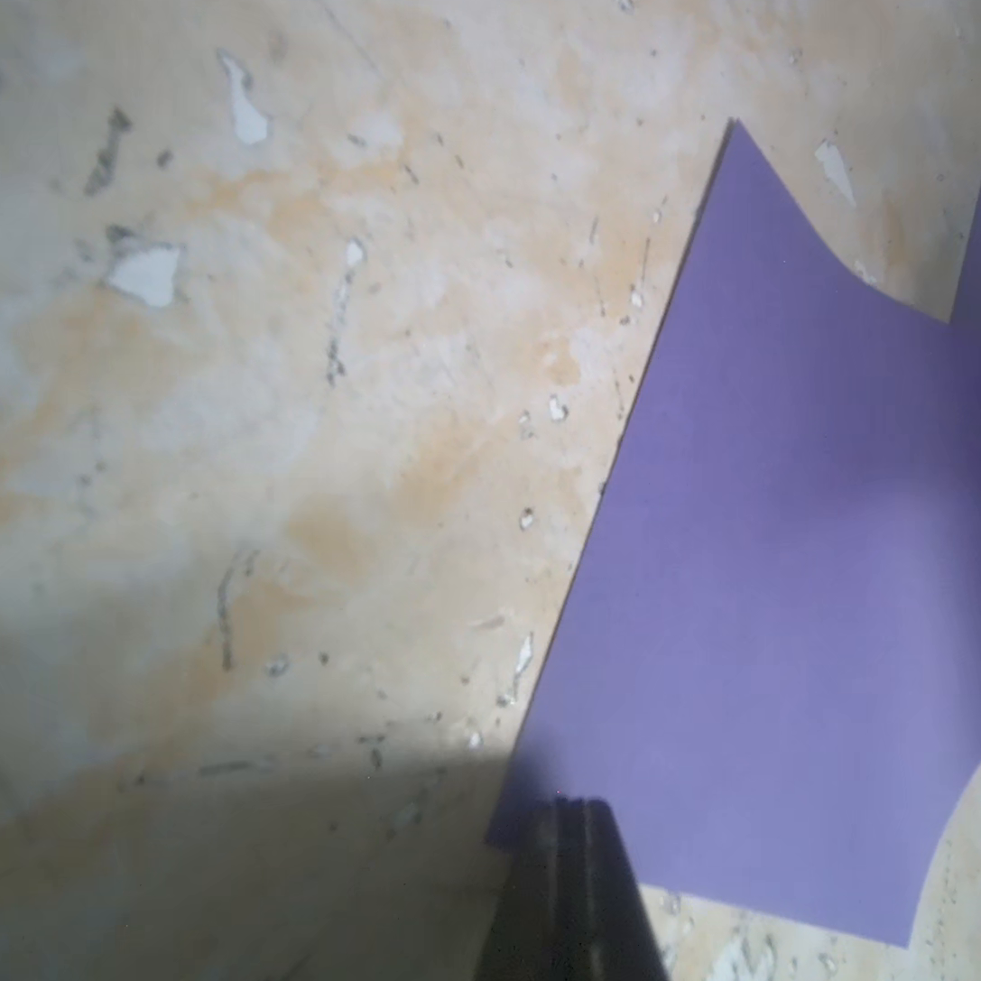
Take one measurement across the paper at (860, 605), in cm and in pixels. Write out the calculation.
True size: about 16.4 cm
Edge pixels: (755, 909), (957, 329)
Size in pixels = sqrt((957 - 755)^2 + (909 - 329)^2) = 614 px
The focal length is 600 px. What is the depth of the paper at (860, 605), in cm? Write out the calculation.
Depth = focal length * true size / size in pixels = 600 * 16.4 / 614 = 16.0 cm
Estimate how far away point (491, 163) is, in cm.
10.0
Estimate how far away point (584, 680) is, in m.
0.104
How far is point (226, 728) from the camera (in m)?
0.074
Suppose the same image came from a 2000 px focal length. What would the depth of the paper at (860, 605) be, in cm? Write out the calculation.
Depth = focal length * true size / size in pixels = 2000 * 16.4 / 614 = 53.4 cm
